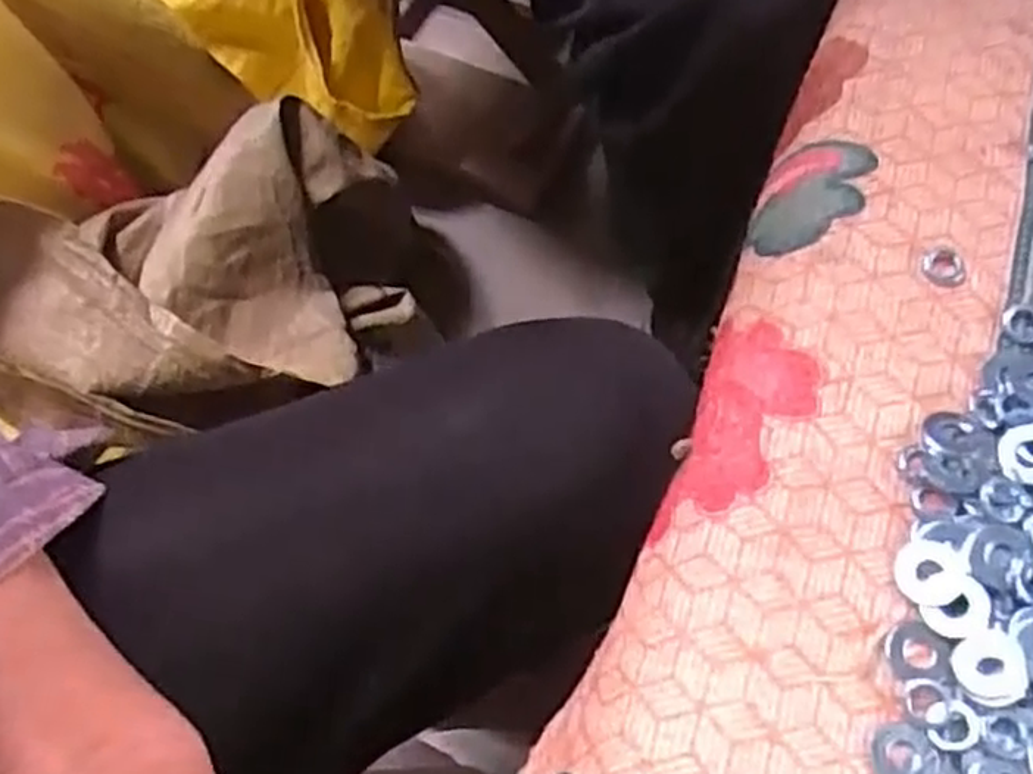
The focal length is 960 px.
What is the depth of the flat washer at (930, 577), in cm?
28.5
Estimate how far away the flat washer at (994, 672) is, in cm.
27.4
